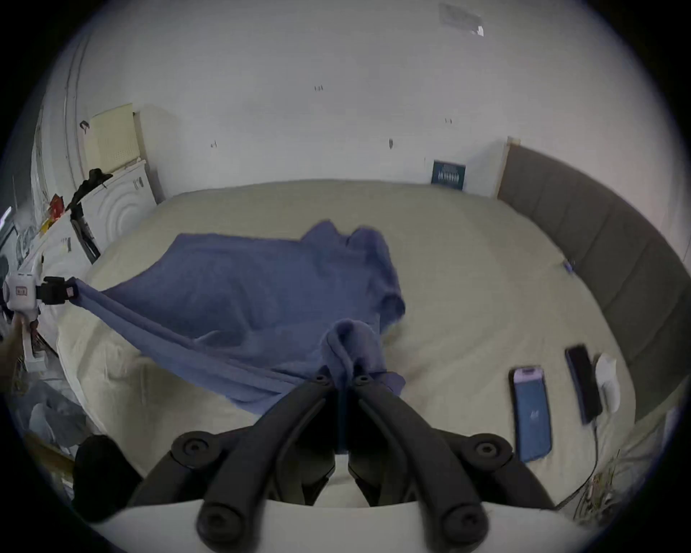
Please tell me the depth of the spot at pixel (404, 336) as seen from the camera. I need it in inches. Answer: roughly 11.3 inches
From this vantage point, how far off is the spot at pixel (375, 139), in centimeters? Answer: roughly 82.2 centimeters
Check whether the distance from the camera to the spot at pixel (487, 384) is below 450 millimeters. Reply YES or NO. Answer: YES
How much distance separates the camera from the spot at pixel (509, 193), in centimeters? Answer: roughly 69.2 centimeters
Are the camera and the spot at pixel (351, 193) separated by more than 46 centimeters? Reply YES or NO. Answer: YES
